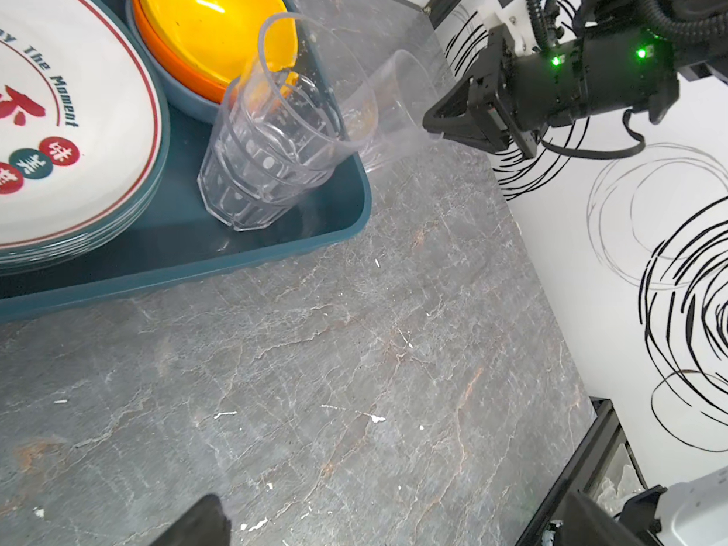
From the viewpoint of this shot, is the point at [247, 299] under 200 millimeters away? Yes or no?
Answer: No.
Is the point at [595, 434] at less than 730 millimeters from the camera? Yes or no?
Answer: Yes.
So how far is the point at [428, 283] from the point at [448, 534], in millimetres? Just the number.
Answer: 242
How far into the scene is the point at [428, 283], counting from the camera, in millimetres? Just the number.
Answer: 461
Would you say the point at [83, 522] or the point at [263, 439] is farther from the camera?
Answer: point at [263, 439]
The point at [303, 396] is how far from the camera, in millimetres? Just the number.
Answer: 323
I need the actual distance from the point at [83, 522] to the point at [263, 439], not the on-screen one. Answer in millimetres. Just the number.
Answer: 106
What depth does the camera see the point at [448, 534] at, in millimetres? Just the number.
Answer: 357
